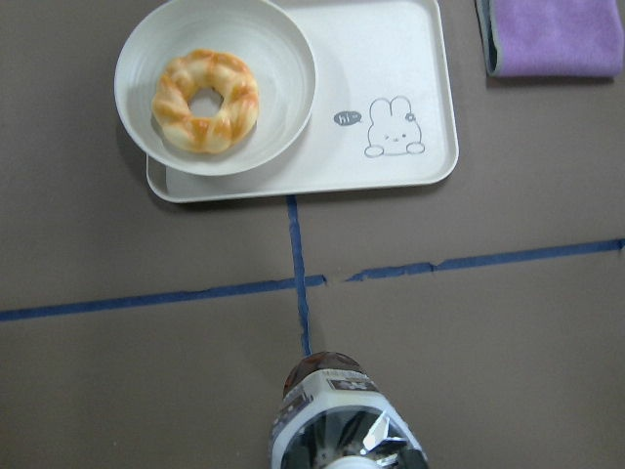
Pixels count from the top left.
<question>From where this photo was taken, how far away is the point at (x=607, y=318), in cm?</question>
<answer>About 41.4 cm.</answer>
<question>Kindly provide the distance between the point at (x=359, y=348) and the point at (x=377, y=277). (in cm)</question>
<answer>6.8 cm or so.</answer>
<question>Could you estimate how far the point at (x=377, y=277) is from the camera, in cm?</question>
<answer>It's about 43.1 cm away.</answer>
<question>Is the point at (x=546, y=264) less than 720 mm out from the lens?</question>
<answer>Yes.</answer>
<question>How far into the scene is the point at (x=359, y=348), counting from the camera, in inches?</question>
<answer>Around 16.4 in.</answer>
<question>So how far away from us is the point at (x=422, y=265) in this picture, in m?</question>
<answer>0.432 m, roughly.</answer>
